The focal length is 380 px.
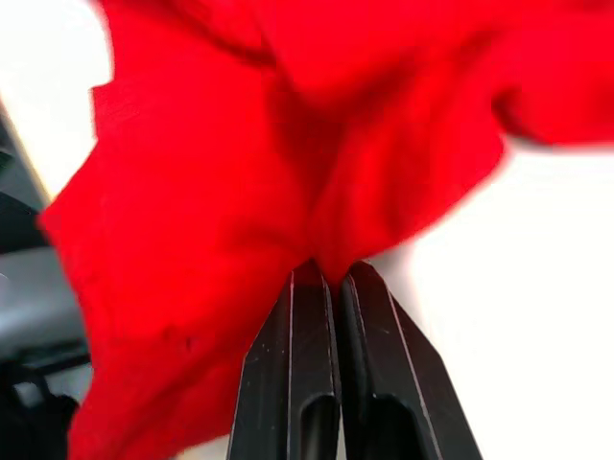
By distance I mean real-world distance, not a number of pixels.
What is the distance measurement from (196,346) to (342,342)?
1.75 inches

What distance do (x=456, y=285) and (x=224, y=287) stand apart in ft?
0.203

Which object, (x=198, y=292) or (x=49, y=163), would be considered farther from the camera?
(x=49, y=163)

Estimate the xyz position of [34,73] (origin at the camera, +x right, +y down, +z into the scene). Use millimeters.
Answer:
(-119, -67, 161)

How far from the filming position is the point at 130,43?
0.418 feet

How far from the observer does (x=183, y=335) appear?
0.320 ft

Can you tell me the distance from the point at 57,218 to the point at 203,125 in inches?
2.20

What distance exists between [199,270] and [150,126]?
5.0 centimetres

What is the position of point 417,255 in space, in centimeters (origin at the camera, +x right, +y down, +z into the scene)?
(2.9, 0.8, 10.0)

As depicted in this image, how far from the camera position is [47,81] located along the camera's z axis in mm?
158

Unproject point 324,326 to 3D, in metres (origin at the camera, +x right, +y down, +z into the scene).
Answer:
(0.003, 0.017, 0.065)

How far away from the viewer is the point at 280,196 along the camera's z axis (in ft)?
0.330

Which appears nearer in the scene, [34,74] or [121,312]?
[121,312]

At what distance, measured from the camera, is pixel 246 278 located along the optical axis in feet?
0.325

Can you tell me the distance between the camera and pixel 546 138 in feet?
0.325

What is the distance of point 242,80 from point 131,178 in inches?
1.77

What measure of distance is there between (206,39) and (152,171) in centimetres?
4.6

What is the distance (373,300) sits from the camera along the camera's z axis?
71 mm

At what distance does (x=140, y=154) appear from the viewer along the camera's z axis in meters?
0.115

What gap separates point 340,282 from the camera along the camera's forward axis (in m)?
0.076

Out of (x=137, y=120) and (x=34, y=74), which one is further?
(x=34, y=74)
